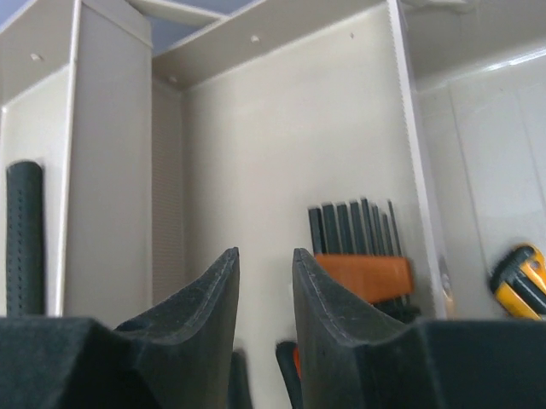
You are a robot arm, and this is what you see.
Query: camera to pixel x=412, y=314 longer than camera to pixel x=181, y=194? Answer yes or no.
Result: No.
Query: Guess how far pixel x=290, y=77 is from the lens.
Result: About 0.225 m.
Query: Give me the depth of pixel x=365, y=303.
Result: About 0.089 m.
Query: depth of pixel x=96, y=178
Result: About 0.156 m.
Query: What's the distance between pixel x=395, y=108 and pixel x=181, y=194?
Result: About 0.147 m.
